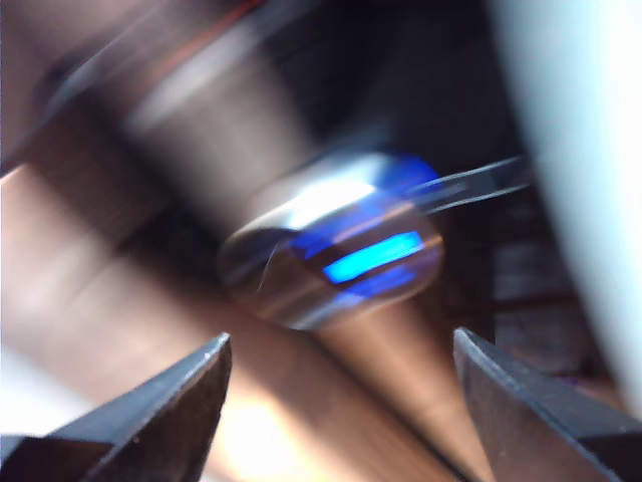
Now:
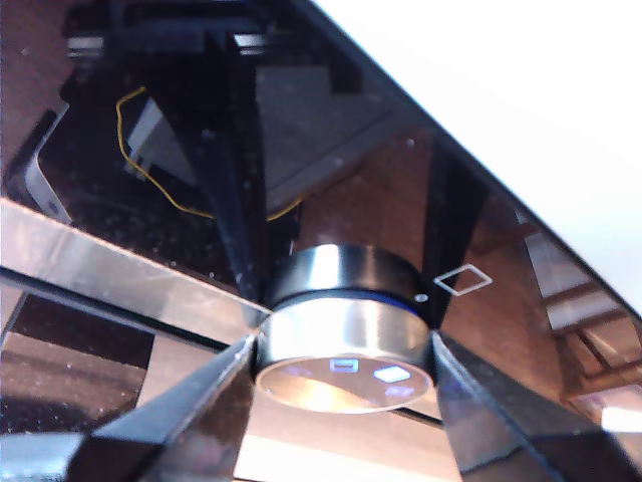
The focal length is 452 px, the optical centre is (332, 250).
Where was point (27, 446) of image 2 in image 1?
on the gripper
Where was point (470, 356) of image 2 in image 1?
on the gripper
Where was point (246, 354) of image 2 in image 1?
moved
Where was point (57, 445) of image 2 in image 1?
on the gripper
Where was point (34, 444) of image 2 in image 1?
on the gripper
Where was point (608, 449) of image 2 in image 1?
on the gripper
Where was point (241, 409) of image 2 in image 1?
on the gripper
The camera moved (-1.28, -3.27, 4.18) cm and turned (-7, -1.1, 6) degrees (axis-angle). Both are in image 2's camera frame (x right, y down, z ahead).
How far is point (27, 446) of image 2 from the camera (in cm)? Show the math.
Same point in image 1: it moves with the camera, so can't triangulate
Depth by eye ≈ 5.8 cm
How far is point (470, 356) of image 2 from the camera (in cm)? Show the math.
Same point in image 1: it moves with the camera, so can't triangulate
Depth by eye ≈ 11.1 cm
